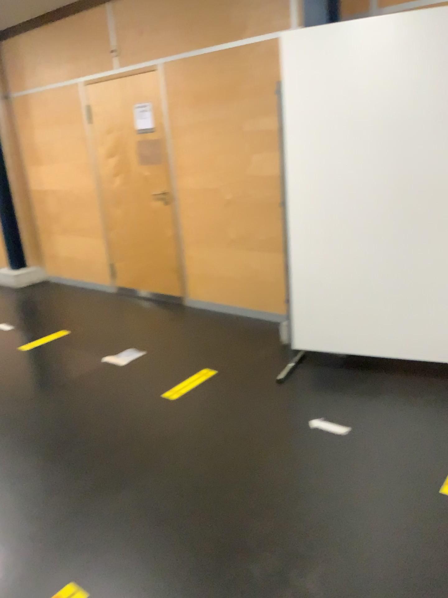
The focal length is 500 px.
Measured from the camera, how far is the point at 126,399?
297 cm

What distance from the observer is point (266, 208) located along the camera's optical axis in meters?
3.85

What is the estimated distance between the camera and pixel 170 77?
13.3 feet

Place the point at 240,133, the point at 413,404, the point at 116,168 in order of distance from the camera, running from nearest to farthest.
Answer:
the point at 413,404 → the point at 240,133 → the point at 116,168

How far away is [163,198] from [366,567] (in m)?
3.34

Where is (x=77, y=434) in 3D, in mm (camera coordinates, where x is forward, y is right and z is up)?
(2662, -779, -757)

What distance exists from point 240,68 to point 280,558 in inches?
122

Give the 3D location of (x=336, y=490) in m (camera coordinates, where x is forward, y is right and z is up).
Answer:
(2.08, 0.47, -0.82)

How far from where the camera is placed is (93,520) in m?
2.02

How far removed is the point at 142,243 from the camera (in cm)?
458

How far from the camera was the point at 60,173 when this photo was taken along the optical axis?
16.4 ft

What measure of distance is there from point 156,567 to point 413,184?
2.15 metres

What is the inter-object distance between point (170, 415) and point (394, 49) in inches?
86.9

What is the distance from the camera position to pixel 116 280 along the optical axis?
489 centimetres

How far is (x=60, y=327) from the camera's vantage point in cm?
427

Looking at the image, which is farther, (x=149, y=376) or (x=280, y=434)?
(x=149, y=376)

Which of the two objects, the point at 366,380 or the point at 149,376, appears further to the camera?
the point at 149,376

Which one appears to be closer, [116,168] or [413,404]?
[413,404]

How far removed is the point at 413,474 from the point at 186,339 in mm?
2031

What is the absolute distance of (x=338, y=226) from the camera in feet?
9.19

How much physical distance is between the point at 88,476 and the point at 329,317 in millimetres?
1595

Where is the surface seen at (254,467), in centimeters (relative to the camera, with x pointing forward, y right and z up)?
(227, 14, -79)

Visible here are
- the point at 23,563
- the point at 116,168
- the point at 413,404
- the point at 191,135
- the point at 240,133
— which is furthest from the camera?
the point at 116,168
